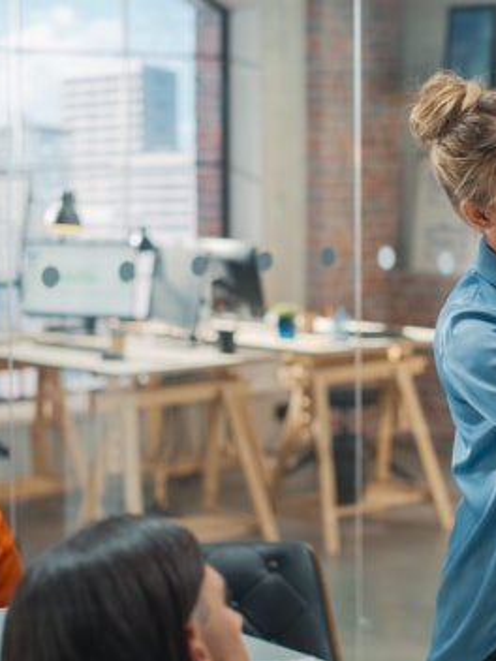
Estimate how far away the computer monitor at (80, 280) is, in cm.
483.2
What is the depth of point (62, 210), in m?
4.777
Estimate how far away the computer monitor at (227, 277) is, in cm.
504.7
